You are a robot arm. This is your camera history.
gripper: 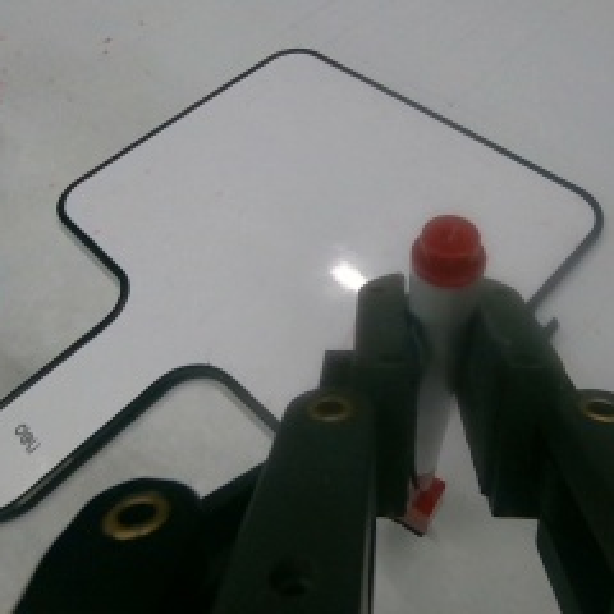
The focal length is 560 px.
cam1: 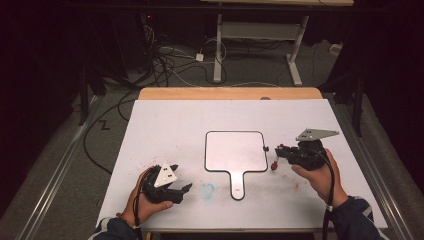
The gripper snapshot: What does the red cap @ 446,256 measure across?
11 mm
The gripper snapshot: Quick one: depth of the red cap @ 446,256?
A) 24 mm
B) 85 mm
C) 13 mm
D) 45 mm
B
